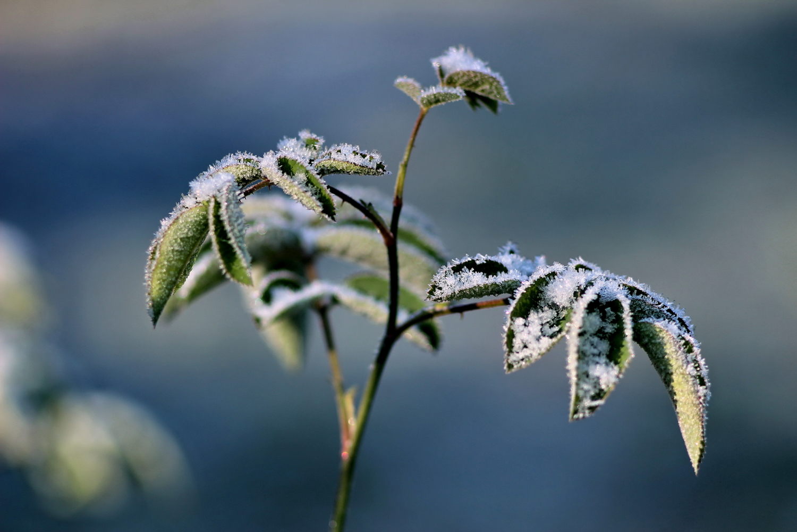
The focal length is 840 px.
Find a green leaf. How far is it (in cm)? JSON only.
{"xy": [680, 378], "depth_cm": 15.0}
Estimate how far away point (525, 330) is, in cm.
15.5
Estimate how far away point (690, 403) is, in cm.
14.9
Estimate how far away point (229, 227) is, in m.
0.148
